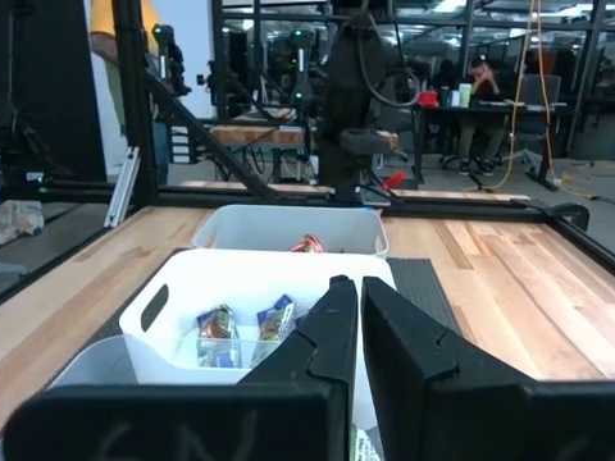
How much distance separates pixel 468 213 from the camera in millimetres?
735

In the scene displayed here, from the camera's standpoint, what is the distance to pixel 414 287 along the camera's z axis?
0.498m

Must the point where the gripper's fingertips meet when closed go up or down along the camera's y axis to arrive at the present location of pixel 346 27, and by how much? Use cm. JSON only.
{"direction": "up", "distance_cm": 23.2}

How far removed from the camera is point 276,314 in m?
0.392

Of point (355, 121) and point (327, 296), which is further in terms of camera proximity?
point (355, 121)

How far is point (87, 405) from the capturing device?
0.034 m

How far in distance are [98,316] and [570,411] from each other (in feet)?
1.541

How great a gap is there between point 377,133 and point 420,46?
3998 mm

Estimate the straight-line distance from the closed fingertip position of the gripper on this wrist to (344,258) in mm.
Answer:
274

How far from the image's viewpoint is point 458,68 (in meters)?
3.971

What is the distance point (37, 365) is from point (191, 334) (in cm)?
12.7

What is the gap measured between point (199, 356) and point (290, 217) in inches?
8.64

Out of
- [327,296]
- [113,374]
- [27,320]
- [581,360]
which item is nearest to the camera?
[327,296]

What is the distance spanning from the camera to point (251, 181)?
744mm

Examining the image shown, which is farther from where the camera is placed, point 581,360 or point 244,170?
point 244,170

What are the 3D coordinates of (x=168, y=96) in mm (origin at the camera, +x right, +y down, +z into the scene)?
(-233, -225, 712)

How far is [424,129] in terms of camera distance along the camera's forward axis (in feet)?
13.758

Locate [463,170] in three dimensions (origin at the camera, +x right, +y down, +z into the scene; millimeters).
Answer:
(1643, -628, 4311)

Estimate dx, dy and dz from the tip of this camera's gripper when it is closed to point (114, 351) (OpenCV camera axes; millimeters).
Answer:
(-146, 63, 179)

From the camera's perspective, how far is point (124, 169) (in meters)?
0.723

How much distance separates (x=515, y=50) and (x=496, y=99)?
1.562 ft

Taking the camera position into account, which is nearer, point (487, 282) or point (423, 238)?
point (487, 282)

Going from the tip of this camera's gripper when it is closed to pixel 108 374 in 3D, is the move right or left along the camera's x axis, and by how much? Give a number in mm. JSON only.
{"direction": "left", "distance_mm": 152}

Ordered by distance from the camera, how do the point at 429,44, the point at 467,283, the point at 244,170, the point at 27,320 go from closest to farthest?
the point at 27,320 → the point at 467,283 → the point at 244,170 → the point at 429,44

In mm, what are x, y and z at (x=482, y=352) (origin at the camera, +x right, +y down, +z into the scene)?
(29, 20, 66)

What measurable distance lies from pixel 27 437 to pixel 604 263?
2.231ft

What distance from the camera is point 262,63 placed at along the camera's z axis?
152.48 inches
